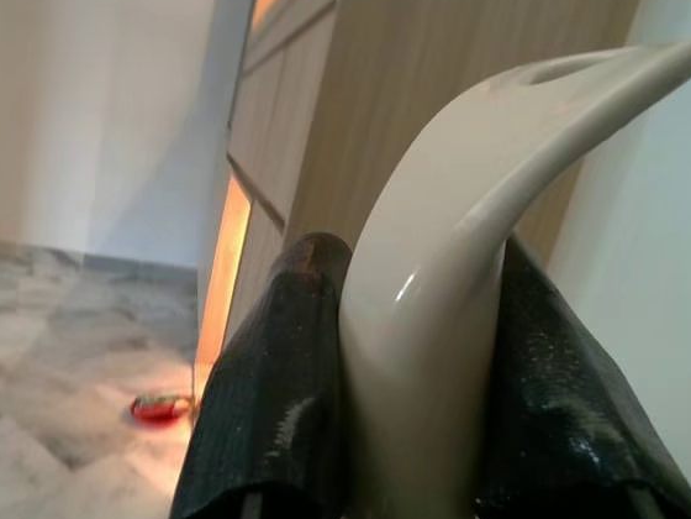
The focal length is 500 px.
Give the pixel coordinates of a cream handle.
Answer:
(454, 286)

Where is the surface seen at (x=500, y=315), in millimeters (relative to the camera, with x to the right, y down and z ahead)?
(20, 7, 64)

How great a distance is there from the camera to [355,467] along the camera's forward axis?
63 millimetres

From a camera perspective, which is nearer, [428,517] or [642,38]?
[428,517]

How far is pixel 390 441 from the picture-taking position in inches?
2.39

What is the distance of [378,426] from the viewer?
2.39 inches

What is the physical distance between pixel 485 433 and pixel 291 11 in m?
1.144

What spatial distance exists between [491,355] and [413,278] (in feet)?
0.047

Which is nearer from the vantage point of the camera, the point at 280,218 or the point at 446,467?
the point at 446,467

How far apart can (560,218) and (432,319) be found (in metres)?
0.855

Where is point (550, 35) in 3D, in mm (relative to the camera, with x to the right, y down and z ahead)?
(328, -359, 798)

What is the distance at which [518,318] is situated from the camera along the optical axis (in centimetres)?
6.3

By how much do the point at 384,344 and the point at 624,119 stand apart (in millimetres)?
39

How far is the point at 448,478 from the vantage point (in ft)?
0.205

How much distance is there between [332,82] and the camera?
0.674 meters

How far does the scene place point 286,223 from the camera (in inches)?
27.57

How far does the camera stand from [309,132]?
0.674m
